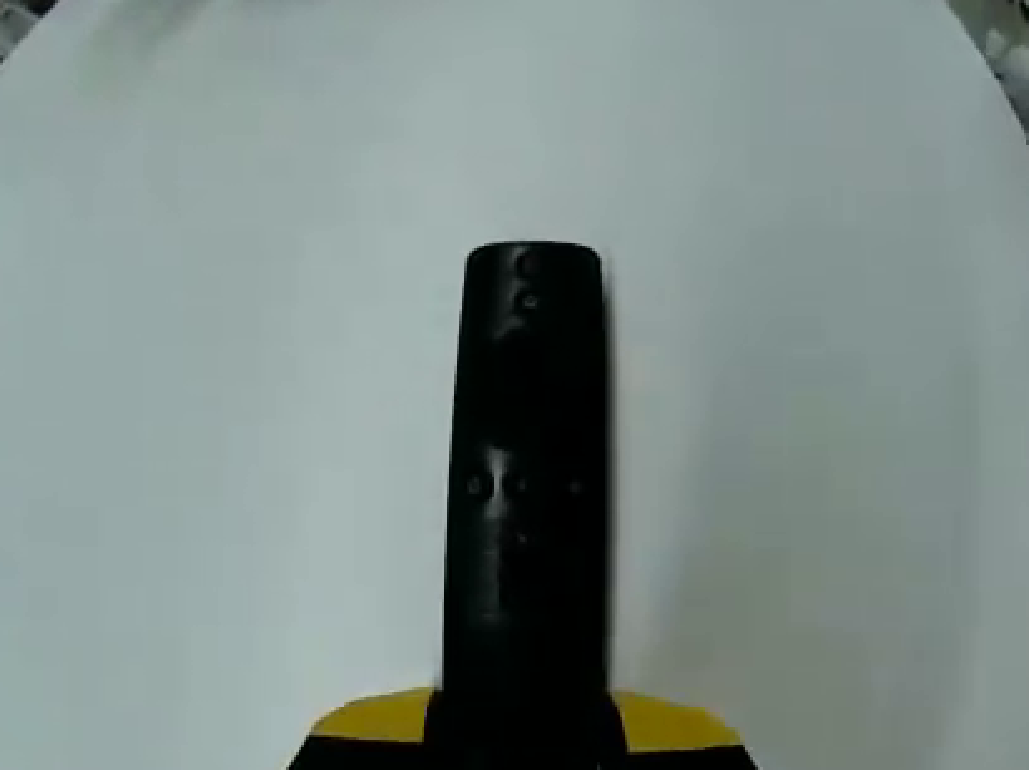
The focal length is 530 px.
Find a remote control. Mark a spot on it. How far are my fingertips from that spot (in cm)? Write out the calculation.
Where the fingertips would meet: pixel (520, 630), depth ~ 12.4 cm
Remote control: pixel (528, 512), depth ~ 11.5 cm
Forward = object depth - fingertip depth = 11.5 - 12.4 = -0.9 cm
Right of the fingertips ~ 0.2 cm
Down from the fingertips ~ -3.1 cm
Distance = sqrt(forward**2 + right**2 + down**2) = sqrt((-0.9)**2 + 0.2**2 + (-3.1)**2) = 3.2 cm
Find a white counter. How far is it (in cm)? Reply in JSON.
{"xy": [204, 412], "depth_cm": 15.4}
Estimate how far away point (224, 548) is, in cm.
14.2
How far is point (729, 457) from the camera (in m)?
0.14
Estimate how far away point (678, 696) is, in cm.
12.8
